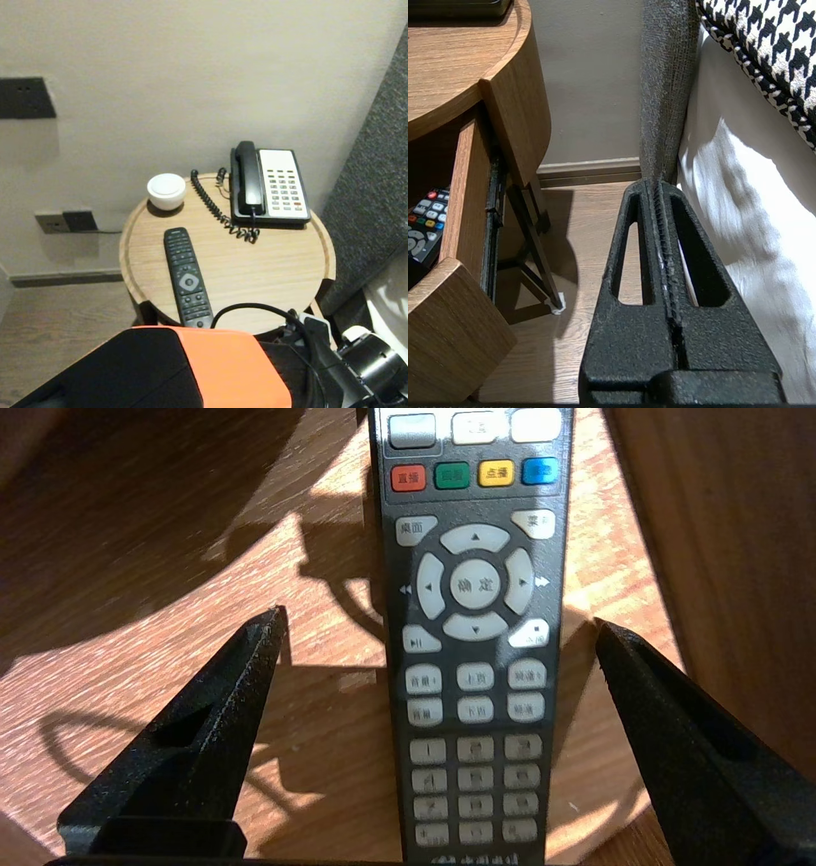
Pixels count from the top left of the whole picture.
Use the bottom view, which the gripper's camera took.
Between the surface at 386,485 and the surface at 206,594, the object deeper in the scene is the surface at 206,594.
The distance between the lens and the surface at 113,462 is 113 millimetres.
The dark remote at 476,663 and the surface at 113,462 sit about 114 millimetres from each other.
